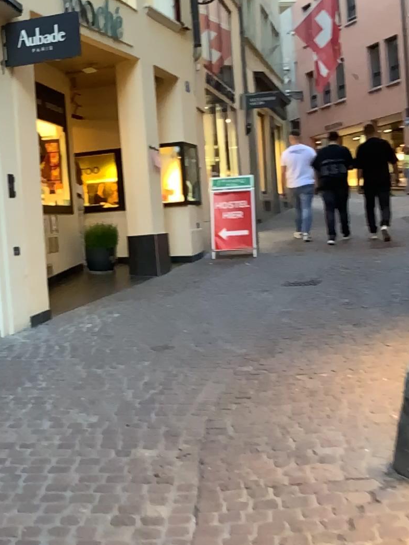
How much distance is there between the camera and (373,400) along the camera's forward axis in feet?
14.1

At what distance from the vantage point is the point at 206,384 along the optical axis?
486 cm

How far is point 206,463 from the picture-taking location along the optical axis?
3.64 meters

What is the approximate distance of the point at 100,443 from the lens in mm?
3943

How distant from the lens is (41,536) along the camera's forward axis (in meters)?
2.99

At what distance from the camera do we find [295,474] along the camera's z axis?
3.43m

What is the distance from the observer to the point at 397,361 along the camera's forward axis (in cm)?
497

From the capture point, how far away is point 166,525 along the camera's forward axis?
10.0 feet
